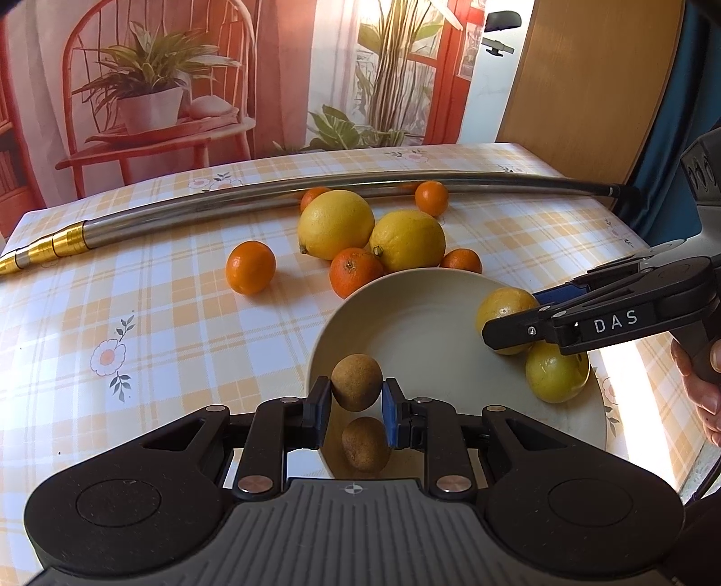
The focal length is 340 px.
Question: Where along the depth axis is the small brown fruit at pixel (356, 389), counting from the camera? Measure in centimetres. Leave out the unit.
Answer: 14.4

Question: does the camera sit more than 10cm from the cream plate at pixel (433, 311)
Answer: yes

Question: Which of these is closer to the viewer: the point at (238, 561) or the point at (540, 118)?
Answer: point at (238, 561)

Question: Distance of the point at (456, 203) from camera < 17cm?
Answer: no

